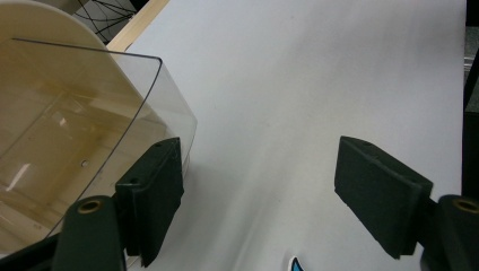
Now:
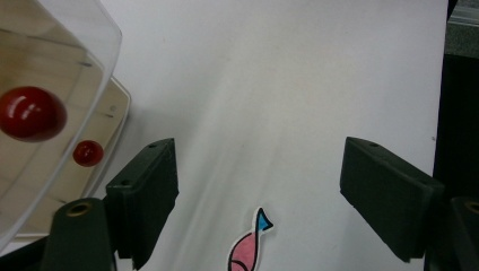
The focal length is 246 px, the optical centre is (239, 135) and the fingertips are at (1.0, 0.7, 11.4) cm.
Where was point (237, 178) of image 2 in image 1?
[275, 229]
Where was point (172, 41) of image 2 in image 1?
[221, 109]
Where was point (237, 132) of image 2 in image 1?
[275, 188]
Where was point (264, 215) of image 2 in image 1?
[298, 264]
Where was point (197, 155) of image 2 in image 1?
[240, 206]
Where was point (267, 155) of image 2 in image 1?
[300, 210]
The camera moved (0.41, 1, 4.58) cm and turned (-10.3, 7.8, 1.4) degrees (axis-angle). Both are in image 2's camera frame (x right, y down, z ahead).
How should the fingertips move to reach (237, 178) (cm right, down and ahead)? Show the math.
Match in image 1: (275, 229)
Lens distortion: small
Corrected for the turn = (275, 229) rotated by (10.3, -7.8, -1.4) degrees = (242, 180)
Disparity in x = 242 − 237 = 5 px, too small to triangulate
Depth ≈ 19.7 cm
Right of the camera = (x − centre x) × depth ÷ focal length = (237 − 239) × 19.7 ÷ 246 = -0.2 cm
Down from the camera = (y − centre y) × depth ÷ focal length = (178 − 135) × 19.7 ÷ 246 = 3.4 cm
From the fingertips = (right, down, depth) − fingertips = (-0.2, 3.4, 19.7) − (1.0, 0.7, 11.4) = (-1.2, 2.7, 8.3) cm
Between the fingers? no
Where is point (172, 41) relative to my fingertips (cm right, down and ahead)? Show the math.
Match in image 1: (221, 109)
Lens distortion: small
Corrected for the turn = (221, 109) rotated by (10.3, -7.8, -1.4) degrees = (184, 63)
Disparity in y = 63 − 41 = 22 px
Pixels from centre = 63 − 135 = -72 px
Depth = (focal length × move down − pixels from centre × move ahead) ÷ disparity = (246 × 1 − (-72) × 4.58) ÷ 22 = (246 − (-329.76)) ÷ 22 = 575.76 ÷ 22 = 26.2 cm
Right of the camera = (x − centre x) × depth ÷ focal length = (172 − 239) × 26.2 ÷ 246 = -7.1 cm
Down from the camera = (y − centre y) × depth ÷ focal length = (41 − 135) × 26.2 ÷ 246 = -10.0 cm
From the fingertips = (right, down, depth) − fingertips = (-7.1, -10.0, 26.2) − (1.0, 0.7, 11.4) = (-8.1, -10.7, 14.8) cm
Between the fingers? no
